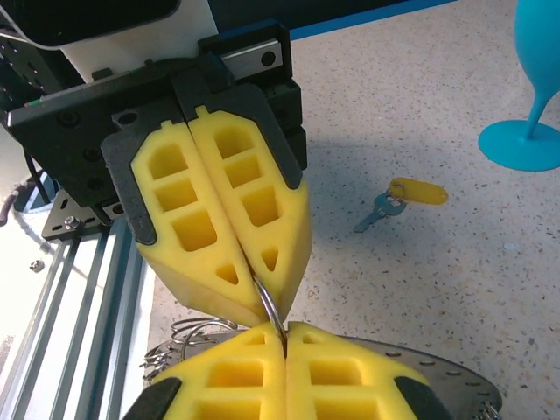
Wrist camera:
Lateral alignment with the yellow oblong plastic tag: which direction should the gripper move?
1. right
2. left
1.
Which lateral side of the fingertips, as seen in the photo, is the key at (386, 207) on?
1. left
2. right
2.
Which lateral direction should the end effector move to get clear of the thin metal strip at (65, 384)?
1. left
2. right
2.
